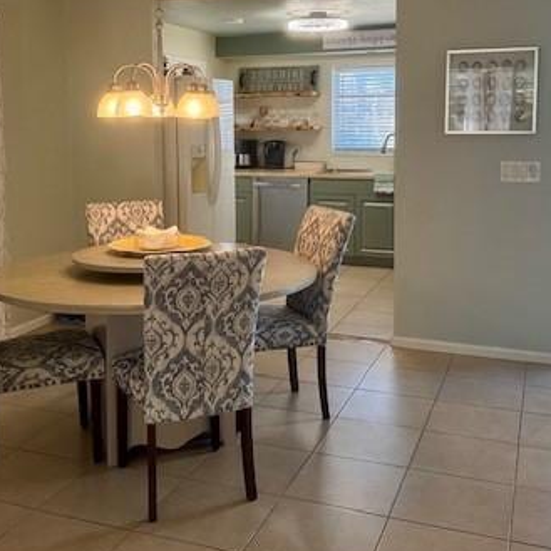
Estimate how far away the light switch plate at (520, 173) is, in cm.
416.4
